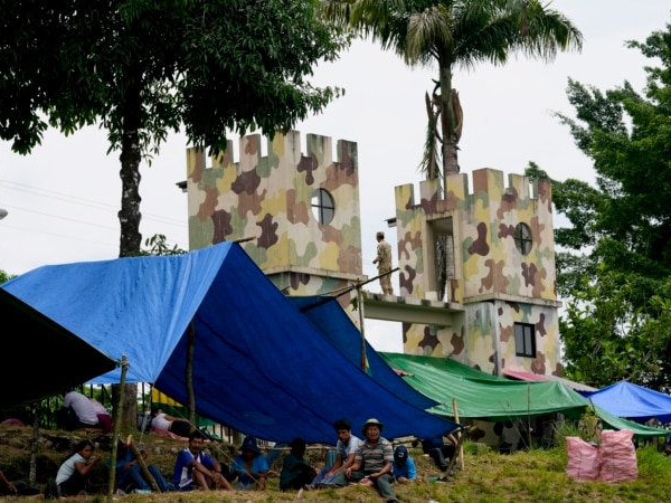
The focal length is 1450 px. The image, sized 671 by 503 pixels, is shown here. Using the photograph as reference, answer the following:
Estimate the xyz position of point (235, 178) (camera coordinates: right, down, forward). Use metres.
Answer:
(-1.96, -1.43, 28.23)

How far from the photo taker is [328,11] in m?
31.1

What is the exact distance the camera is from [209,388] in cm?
1753

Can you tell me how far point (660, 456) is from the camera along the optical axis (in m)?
19.6

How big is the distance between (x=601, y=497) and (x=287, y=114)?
7.60m

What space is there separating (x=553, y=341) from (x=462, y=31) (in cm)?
740

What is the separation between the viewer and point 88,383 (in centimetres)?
1384

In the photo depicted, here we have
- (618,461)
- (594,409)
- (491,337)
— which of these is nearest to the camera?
(618,461)

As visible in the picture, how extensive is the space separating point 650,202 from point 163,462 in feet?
69.1

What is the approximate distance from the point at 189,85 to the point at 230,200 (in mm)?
7195

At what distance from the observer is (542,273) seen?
110 ft

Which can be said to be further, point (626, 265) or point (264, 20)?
point (626, 265)

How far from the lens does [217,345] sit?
54.8ft

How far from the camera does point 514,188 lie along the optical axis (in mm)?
33088

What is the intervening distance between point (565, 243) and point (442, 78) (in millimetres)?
9589

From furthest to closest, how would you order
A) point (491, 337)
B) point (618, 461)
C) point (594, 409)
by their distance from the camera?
point (491, 337) → point (594, 409) → point (618, 461)

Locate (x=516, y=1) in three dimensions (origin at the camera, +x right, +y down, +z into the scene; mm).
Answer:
(3939, -5453, 31586)

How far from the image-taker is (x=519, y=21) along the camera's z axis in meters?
31.7

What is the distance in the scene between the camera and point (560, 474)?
61.0 feet

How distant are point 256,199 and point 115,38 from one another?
26.1ft

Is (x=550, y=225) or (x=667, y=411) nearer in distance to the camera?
(x=667, y=411)

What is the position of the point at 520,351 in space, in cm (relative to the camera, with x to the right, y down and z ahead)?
(416, 225, 3256)
